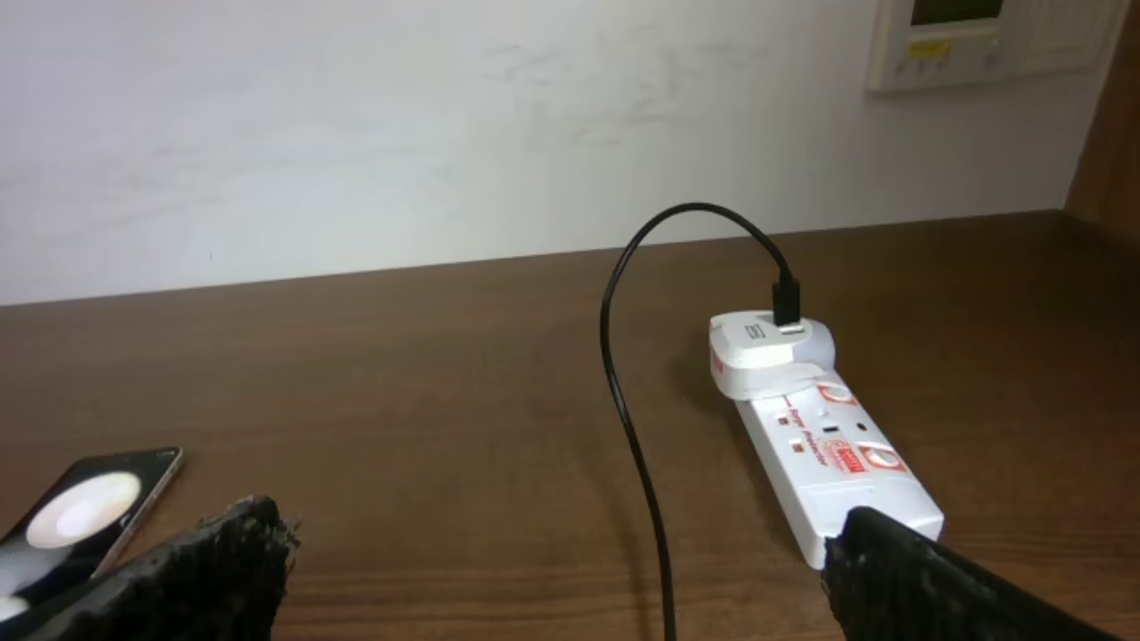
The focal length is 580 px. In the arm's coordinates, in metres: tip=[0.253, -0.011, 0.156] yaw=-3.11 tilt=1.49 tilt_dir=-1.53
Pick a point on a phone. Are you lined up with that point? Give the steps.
Phone: at (65, 542)
Where the gripper would land if it went straight down: below the image
Offset right in the image ≈ -0.296 m
Offset up in the image ≈ 0.150 m
Image right, in the arm's axes = (cos(yaw), sin(yaw)) = (cos(-3.11), sin(-3.11)) = (-1.000, -0.032)
Image up, in the arm's axes = (-sin(yaw), cos(yaw)) = (0.032, -1.000)
Move = offset right · image right + offset up · image up = -0.296 · (-1.000, -0.032) + 0.150 · (0.032, -1.000) = (0.301, -0.141) m
Goal = tip + move = (0.253, -0.011) + (0.301, -0.141) = (0.554, -0.152) m
Length of the move = √(0.301² + (-0.141)²) = 0.332 m
Lined up (within 0.02 m)? 0.332 ≥ 0.02, so no
